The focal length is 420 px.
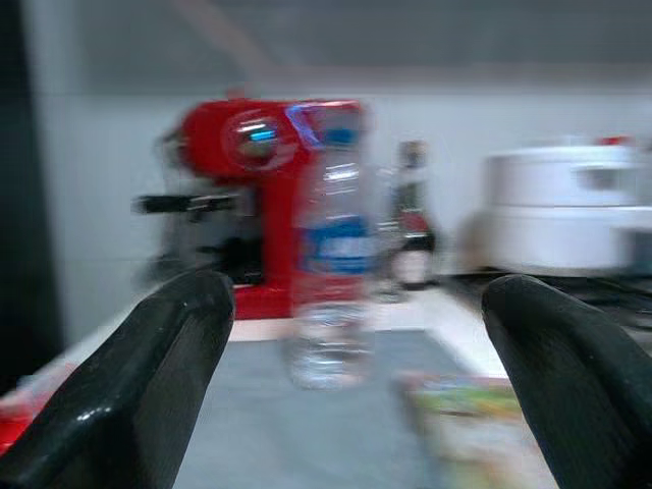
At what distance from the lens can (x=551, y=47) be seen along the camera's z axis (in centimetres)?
82.6

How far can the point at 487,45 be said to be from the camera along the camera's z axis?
81.6 cm

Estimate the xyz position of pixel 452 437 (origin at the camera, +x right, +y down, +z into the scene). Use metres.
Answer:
(0.075, 0.112, 0.244)

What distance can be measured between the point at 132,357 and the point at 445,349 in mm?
394

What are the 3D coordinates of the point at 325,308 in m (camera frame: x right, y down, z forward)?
(0.000, 0.050, 0.334)

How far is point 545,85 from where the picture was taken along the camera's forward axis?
2.724 feet

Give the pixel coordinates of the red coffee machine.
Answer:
[255, 194]

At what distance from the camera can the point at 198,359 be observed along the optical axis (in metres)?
0.077

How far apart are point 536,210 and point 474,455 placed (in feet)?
1.377

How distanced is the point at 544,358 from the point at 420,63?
835mm

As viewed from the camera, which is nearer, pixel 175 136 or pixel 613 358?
pixel 613 358

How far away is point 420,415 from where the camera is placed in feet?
0.931

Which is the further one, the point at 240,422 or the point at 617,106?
the point at 617,106

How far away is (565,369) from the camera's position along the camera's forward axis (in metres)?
0.069

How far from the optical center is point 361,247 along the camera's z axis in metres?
0.327

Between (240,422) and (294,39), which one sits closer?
(240,422)

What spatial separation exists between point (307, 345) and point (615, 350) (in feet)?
0.970

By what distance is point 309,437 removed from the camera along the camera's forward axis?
27.4 centimetres
